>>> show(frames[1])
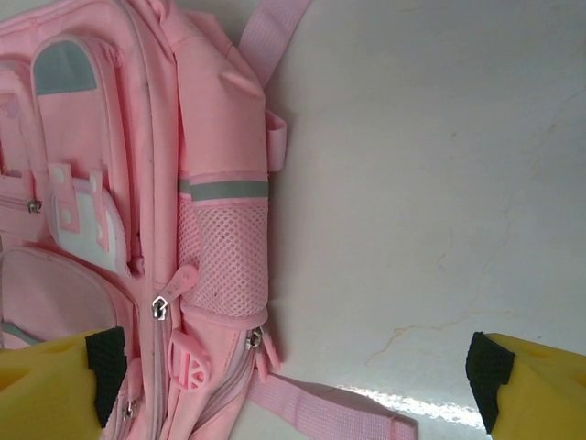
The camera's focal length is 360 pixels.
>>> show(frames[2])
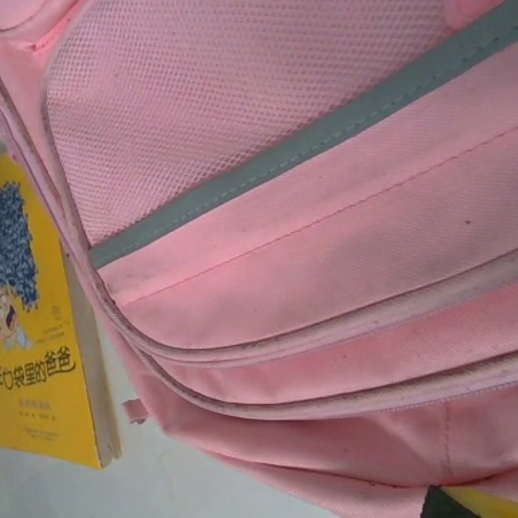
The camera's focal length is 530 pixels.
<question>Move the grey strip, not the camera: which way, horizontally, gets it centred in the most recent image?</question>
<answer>left</answer>
